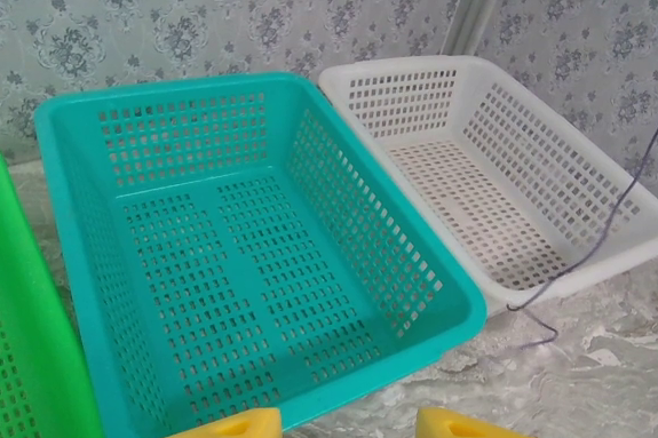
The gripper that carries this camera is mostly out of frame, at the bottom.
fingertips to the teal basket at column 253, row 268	0.359 metres
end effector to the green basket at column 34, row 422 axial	0.168 metres
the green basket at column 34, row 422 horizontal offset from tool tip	0.225 metres to the left
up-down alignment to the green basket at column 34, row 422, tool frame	0.170 metres down
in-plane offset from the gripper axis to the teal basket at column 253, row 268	0.092 metres to the left; 0.122 metres down
